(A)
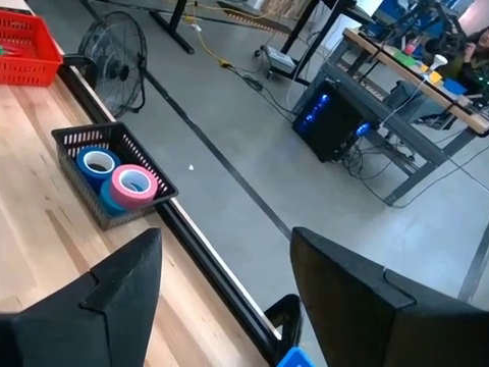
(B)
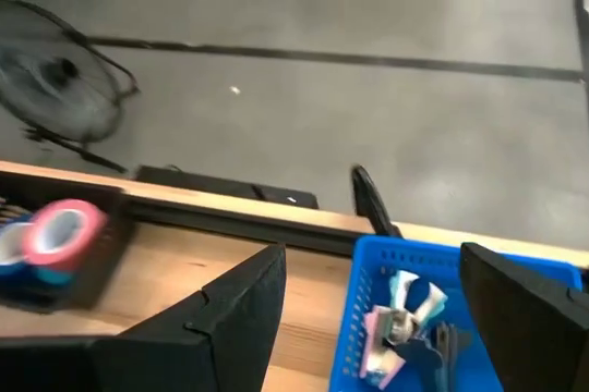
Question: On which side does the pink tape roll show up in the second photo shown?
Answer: left

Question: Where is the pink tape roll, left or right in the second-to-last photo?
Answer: left

